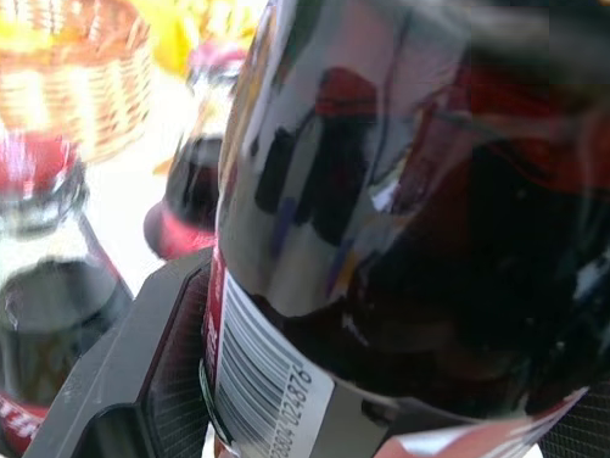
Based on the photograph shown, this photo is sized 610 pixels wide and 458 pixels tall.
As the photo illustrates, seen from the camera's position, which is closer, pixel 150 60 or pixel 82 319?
pixel 82 319

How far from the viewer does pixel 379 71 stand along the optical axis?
48 mm

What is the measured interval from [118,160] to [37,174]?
0.322 m

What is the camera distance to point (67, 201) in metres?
0.135

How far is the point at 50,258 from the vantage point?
14.1 cm

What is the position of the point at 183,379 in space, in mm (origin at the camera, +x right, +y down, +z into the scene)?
(-17, 21, 67)

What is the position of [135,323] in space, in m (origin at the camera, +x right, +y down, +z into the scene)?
(-0.024, 0.013, 0.067)

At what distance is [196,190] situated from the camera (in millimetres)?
210

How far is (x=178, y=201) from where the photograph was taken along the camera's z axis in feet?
0.703

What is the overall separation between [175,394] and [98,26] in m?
0.505

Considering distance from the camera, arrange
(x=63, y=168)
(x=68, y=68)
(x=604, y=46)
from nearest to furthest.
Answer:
(x=604, y=46) → (x=63, y=168) → (x=68, y=68)

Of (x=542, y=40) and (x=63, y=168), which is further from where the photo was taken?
(x=63, y=168)

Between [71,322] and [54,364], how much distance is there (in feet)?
0.046

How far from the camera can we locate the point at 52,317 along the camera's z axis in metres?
0.145

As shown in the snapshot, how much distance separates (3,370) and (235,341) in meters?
0.124

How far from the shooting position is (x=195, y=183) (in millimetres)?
209

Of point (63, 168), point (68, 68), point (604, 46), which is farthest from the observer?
point (68, 68)

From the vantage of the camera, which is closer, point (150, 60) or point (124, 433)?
point (124, 433)

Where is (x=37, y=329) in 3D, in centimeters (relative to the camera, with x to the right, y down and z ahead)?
(-7.9, 3.0, 14.3)

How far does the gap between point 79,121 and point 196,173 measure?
9.43 inches

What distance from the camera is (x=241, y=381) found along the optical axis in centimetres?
6.2

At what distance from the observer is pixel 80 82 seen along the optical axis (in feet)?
1.233
